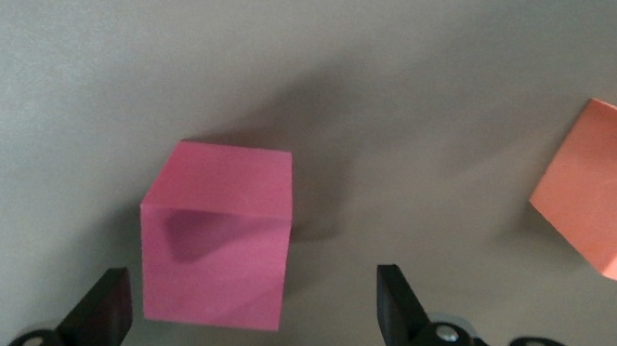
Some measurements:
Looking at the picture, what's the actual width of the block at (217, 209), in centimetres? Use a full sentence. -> Measured across, the block at (217, 209) comes to 5 cm.
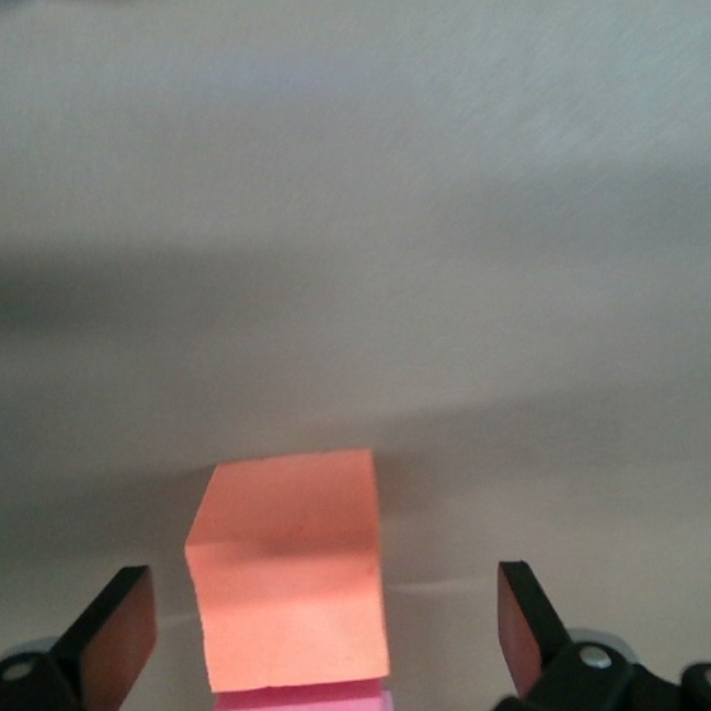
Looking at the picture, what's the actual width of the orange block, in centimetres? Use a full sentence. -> Measured across, the orange block comes to 6 cm.
